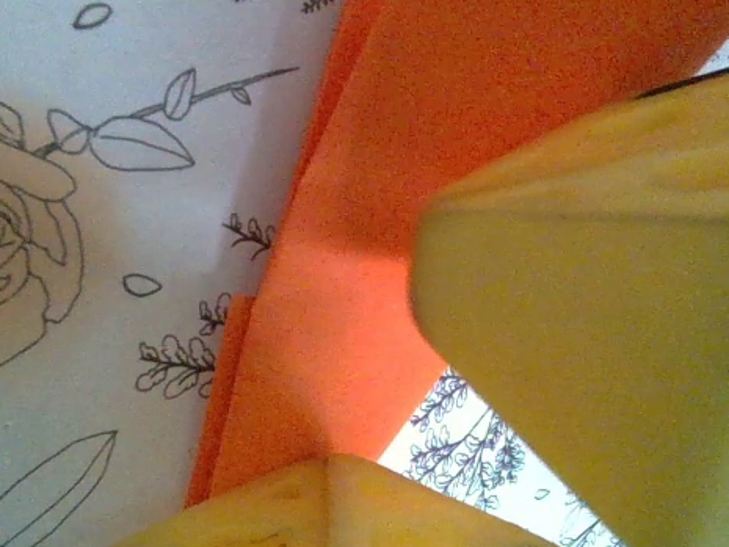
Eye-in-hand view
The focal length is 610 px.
Q: depth from camera for the paper at (516, 76)
Give it in mm.
A: ~82mm.
Q: Camera-to-surface at (351, 478) range (mm)?
A: ~82mm.
Q: Tell me how far it is between the paper at (516, 76) and the surface at (515, 110). Give it in mm.
A: ~4mm.
Q: How far is the surface at (369, 467) away from the surface at (543, 160) (mm)?
A: ~47mm.
Q: what is distance of the surface at (515, 110) to the camera
Give it in mm.
A: ~84mm.
Q: Please report the distance between the lens and the surface at (543, 160). Give it in mm.
A: ~69mm.
